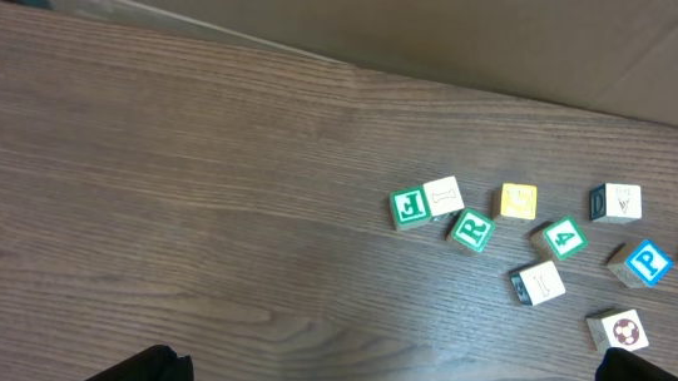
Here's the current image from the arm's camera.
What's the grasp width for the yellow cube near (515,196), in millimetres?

35 mm

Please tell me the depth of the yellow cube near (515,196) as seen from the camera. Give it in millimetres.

356 mm

